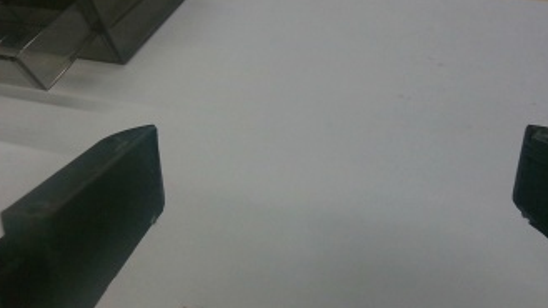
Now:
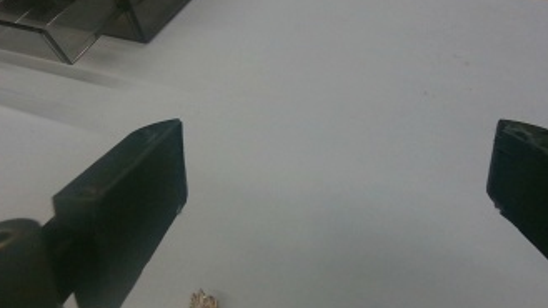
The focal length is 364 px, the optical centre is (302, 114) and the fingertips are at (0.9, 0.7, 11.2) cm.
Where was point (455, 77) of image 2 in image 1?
[432, 79]
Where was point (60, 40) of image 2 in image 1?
[34, 67]
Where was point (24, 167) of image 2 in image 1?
[0, 196]
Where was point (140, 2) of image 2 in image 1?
[115, 24]
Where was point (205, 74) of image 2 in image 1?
[183, 91]
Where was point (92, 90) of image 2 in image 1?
[69, 115]
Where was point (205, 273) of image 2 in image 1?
[188, 289]
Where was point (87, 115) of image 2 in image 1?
[64, 140]
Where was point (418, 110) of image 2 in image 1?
[398, 115]
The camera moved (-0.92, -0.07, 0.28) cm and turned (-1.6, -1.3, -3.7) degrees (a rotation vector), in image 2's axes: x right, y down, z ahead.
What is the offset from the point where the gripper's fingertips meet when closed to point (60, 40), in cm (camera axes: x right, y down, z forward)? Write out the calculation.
Match in image 1: (34, 67)
Lens distortion: small
Corrected for the turn = (34, 67) rotated by (1.6, 1.3, 3.7) degrees = (49, 41)
Shift in x = 49 − 60 = -11 px
Pixels from centre = 49 − 302 = -253 px
Depth = (focal length × move right − pixels from centre × move ahead) / shift = (364 × (-0.92) − (-253) × 0.28) / (-11) = (-334.88 − (-70.84)) / (-11) = -264.04 / (-11) = 24.0 cm
Right of the camera = (x − centre x) × depth / focal length = (60 − 302) × 24.0 / 364 = -16.0 cm
Down from the camera = (y − centre y) × depth / focal length = (40 − 114) × 24.0 / 364 = -4.9 cm
From the fingertips = (right, down, depth) − fingertips = (-16.0, -4.9, 24.0) − (0.9, 0.7, 11.2) = (-16.9, -5.6, 12.8) cm
Would closing now pinch that exact spot? no
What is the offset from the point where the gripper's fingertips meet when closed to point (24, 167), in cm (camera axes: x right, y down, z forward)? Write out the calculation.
Match in image 1: (0, 196)
Lens distortion: small, but there's too little parallax to triangulate reliably
Depth by eye ≈ 23.1 cm
Right of the camera ≈ -17.9 cm
Down from the camera ≈ 3.4 cm
From the fingertips = (right, down, depth) − fingertips = (-17.9, 3.4, 23.1) − (0.9, 0.7, 11.2) = (-18.8, 2.7, 11.9) cm
Would closing now pinch that exact spot? no
